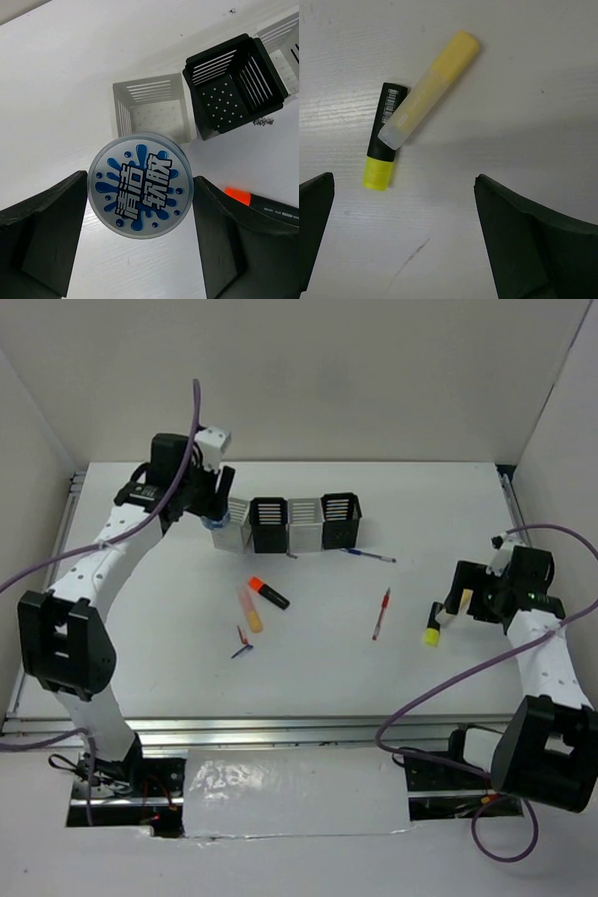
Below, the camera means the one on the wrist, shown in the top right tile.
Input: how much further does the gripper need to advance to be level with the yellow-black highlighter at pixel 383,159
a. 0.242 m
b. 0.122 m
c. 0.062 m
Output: c
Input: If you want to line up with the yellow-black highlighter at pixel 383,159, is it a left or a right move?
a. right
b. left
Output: b
